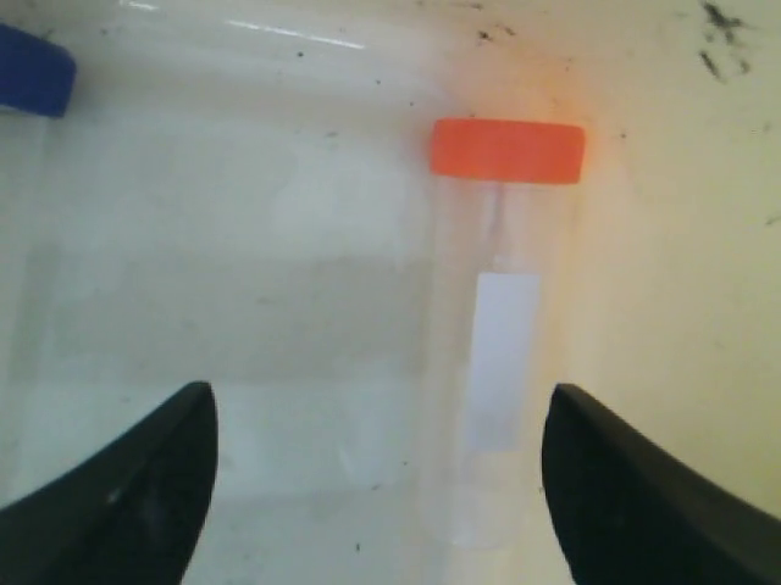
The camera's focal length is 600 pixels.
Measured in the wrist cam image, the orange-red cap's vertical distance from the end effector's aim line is 0.050 m up.
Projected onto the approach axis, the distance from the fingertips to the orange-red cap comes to 0.029 m.
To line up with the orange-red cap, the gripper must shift right.
